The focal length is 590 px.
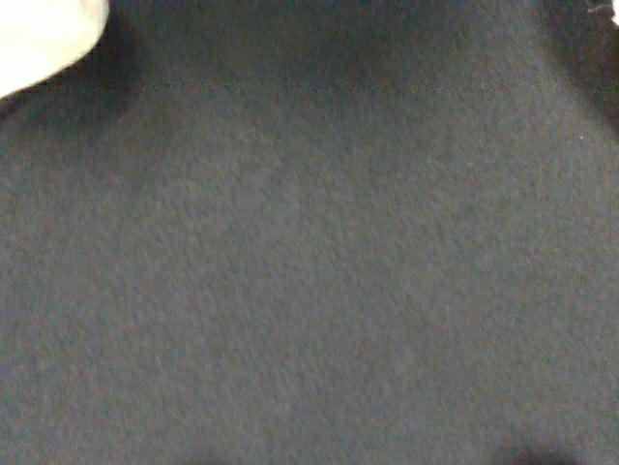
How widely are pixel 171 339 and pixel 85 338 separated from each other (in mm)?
28

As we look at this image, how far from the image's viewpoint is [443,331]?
0.616 ft

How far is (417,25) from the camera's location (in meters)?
0.19

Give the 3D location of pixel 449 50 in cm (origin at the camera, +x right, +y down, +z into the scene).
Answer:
(4.4, -5.8, 18.9)

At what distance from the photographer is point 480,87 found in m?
0.19

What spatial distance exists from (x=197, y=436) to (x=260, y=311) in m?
0.04

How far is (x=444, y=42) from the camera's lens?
0.621 ft

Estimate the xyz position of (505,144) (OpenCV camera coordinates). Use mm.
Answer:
(62, -28, 188)

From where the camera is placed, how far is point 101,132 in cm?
19.2

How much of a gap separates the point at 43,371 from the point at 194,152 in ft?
0.28

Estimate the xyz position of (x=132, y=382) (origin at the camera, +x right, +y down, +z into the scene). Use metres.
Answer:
(-0.057, 0.048, 0.191)

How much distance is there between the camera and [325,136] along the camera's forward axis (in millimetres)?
190

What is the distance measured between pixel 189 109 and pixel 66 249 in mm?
60

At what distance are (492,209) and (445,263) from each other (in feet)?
0.07

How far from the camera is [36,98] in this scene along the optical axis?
0.635 ft

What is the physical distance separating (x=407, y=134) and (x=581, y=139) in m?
0.05

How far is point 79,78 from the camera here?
0.633 ft

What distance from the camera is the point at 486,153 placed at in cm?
18.8
